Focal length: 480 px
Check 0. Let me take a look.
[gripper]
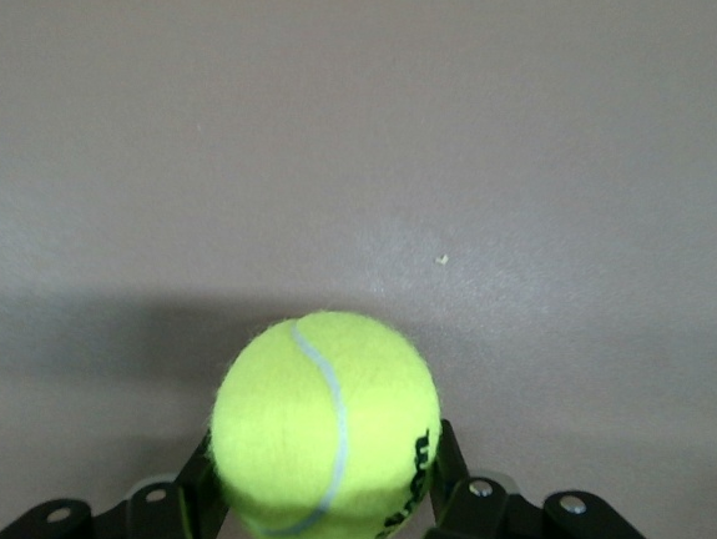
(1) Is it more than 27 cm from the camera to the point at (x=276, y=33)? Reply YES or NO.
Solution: NO.
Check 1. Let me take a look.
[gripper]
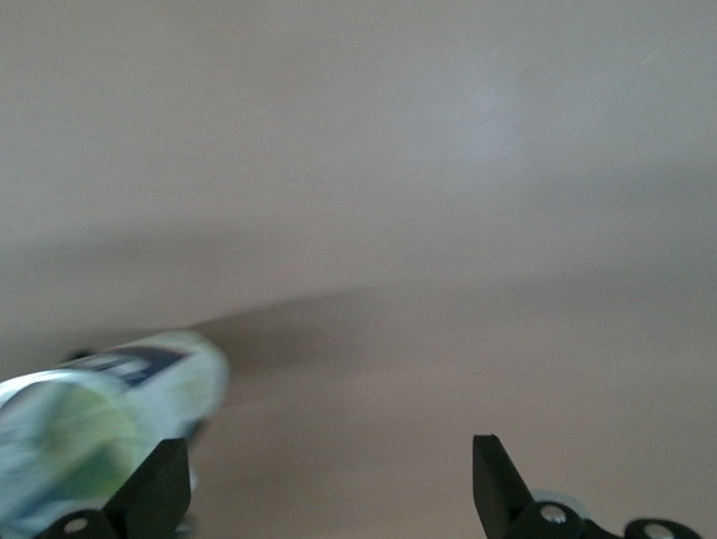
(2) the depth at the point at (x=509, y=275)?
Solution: ~41.9 cm.
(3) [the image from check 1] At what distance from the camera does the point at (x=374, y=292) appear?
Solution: ~40.7 cm.
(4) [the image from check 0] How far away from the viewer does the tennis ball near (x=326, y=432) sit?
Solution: ~11.9 cm.
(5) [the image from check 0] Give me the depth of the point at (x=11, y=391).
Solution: ~18.0 cm.
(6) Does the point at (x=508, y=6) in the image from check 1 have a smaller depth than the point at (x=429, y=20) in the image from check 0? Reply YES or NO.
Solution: NO.
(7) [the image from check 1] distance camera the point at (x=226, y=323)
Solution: ~39.8 cm.
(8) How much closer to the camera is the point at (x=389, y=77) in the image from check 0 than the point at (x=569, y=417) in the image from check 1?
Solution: 25.5 cm.
